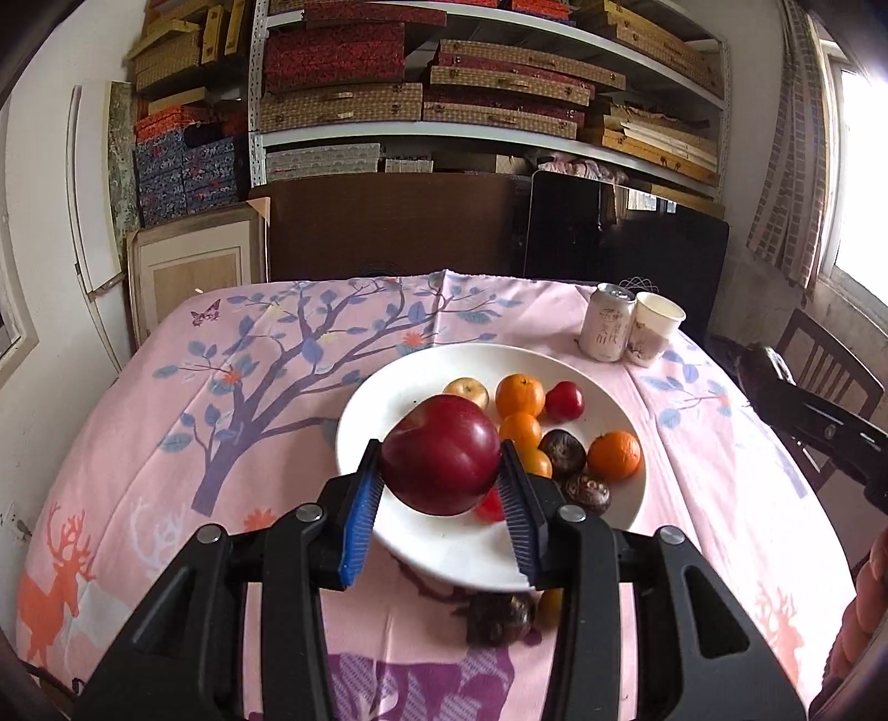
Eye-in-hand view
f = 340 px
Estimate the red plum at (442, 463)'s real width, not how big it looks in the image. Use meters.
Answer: 0.040 m.
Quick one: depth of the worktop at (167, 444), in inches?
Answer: 10.0 in.
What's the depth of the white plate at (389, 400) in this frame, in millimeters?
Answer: 311 mm.
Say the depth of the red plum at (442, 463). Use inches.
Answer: 3.9 in.
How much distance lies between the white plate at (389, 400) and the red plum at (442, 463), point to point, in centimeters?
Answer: 21.8 cm.
